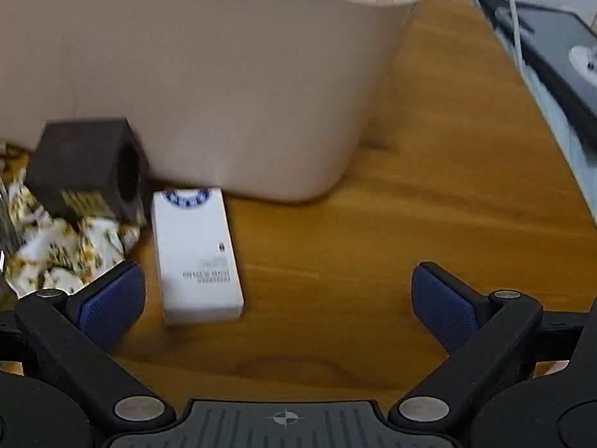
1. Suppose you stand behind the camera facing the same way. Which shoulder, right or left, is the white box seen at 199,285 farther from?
right
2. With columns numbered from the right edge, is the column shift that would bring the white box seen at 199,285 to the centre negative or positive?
negative
